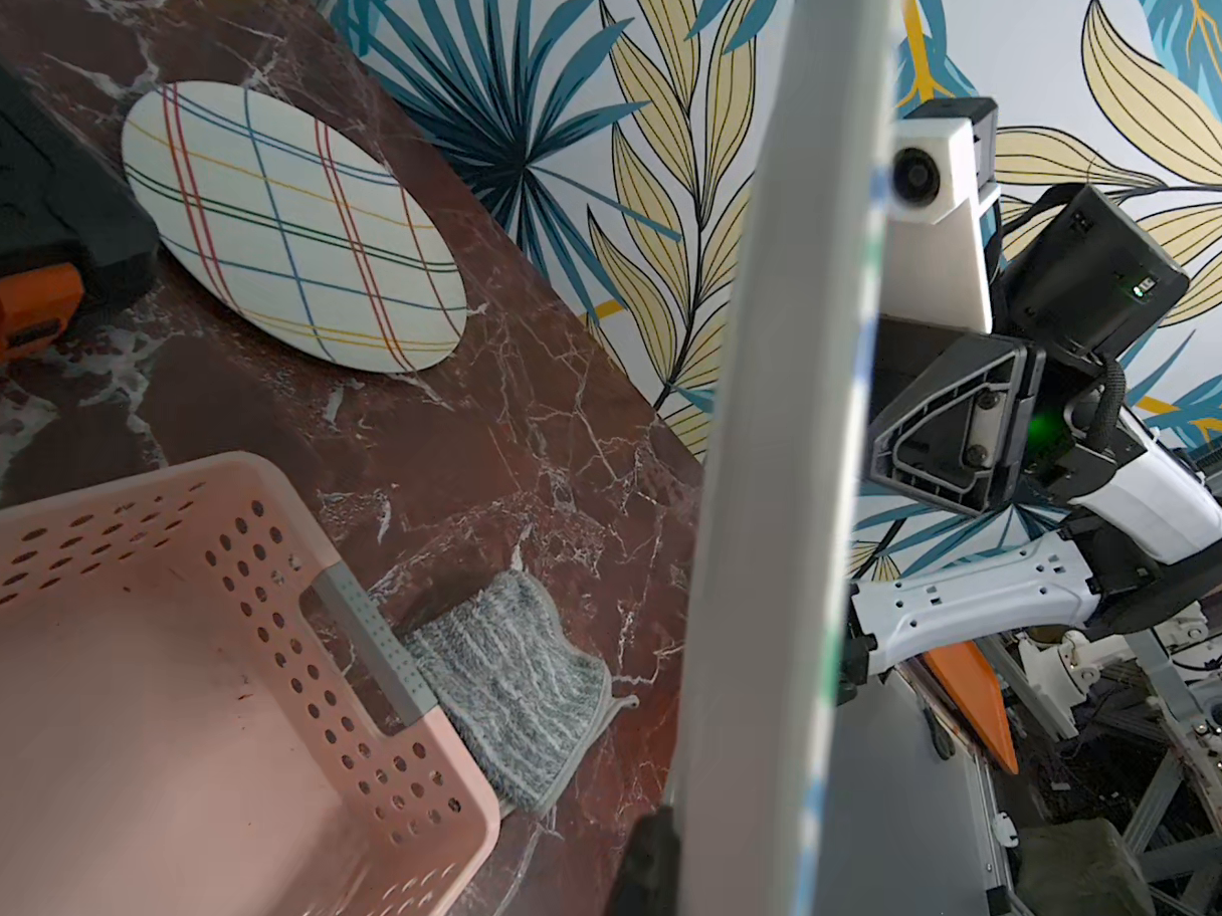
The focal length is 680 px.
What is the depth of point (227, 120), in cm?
51.8
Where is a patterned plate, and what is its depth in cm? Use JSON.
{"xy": [291, 224], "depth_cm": 52.1}
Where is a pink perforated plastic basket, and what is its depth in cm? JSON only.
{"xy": [83, 831], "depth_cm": 27.3}
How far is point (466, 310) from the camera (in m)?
0.645
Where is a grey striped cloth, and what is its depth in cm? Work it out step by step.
Location: (520, 689)
Edge pixels: (452, 608), (579, 761)
Span in pixels = √((579 − 452)² + (761 − 608)²) = 199 px
Real span ≈ 12.4 cm
Depth = focal length × real span / span in pixels = 680 × 12.4 / 199 = 42.4 cm
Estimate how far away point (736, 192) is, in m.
0.746
